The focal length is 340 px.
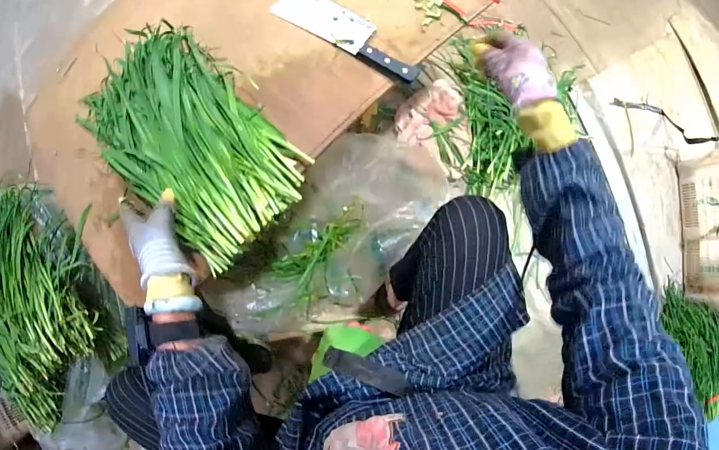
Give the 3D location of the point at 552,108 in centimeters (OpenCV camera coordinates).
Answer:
(20.3, -12.4, 30.7)

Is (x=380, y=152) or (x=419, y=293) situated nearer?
(x=419, y=293)

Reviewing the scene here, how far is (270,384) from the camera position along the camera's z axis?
31.88 inches

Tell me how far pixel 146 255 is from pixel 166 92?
23.1 centimetres

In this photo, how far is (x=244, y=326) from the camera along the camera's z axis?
0.79 metres

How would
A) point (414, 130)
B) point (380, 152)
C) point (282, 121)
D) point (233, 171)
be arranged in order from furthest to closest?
point (414, 130) → point (380, 152) → point (282, 121) → point (233, 171)

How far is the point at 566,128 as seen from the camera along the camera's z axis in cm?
30.8

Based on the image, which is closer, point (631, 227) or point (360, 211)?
point (360, 211)

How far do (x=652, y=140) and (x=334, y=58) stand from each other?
1270 mm

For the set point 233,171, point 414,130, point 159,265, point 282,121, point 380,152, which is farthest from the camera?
point 414,130

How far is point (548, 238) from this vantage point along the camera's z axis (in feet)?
1.14

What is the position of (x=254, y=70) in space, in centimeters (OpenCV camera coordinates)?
(-17.4, -24.8, 49.9)

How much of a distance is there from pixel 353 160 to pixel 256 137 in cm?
27.5

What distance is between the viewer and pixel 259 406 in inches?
31.45

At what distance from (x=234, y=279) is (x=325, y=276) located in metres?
0.22

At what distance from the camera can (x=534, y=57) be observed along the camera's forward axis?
32.1 centimetres

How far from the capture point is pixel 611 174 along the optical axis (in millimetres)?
886

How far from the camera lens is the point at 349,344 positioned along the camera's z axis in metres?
0.61

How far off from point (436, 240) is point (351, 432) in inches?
9.99

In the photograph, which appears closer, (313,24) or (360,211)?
(313,24)

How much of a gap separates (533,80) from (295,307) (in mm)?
608

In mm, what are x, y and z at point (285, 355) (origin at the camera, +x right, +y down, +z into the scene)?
(-191, 331, 816)

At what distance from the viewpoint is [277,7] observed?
0.49 m
